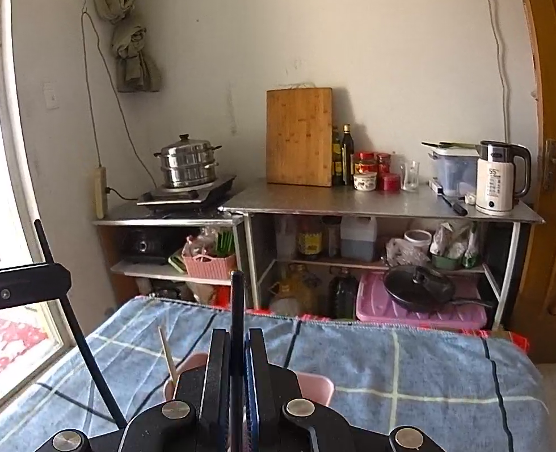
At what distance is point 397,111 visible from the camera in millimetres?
1418

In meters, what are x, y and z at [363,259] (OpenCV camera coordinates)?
(0.381, 0.145, 1.520)

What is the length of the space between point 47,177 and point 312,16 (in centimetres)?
134.1

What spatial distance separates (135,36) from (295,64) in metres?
0.81

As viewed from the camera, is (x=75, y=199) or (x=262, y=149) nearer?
(x=75, y=199)

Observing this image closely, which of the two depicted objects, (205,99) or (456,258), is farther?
(205,99)

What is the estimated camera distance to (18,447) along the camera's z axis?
0.30 m

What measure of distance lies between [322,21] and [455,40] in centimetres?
60.3

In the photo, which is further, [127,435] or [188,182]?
[188,182]

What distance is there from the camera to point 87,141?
1362mm

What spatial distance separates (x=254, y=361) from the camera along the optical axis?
0.10 meters

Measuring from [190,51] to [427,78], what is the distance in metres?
1.13

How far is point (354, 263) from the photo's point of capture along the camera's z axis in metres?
1.52

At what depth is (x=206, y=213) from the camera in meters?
1.33

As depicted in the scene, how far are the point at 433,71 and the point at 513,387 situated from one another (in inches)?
52.73

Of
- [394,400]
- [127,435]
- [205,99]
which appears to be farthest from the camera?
[205,99]

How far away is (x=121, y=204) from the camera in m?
1.57

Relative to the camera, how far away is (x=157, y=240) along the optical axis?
152.2 cm

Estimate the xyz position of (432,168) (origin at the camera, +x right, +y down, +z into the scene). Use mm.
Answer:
(692, -263, 1445)

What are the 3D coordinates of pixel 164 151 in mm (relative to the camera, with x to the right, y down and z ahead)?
(-477, -325, 1415)

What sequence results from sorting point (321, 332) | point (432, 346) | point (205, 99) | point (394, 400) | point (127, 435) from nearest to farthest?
point (127, 435) < point (394, 400) < point (432, 346) < point (321, 332) < point (205, 99)

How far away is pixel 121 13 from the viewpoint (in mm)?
1383

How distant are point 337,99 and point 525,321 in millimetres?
1268
